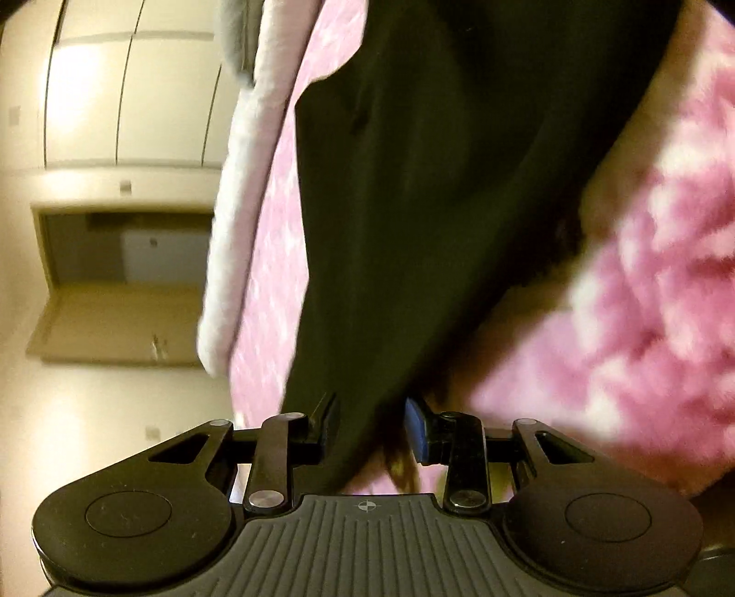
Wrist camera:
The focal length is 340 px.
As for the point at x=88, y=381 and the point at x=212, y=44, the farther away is the point at x=88, y=381.
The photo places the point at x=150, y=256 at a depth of 9.4 ft.
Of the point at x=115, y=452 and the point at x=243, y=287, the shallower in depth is the point at x=243, y=287.
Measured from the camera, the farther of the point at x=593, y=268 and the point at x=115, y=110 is the point at x=115, y=110.
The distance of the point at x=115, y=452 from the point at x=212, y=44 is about 8.0 ft.
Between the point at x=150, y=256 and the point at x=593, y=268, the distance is 11.8 ft.
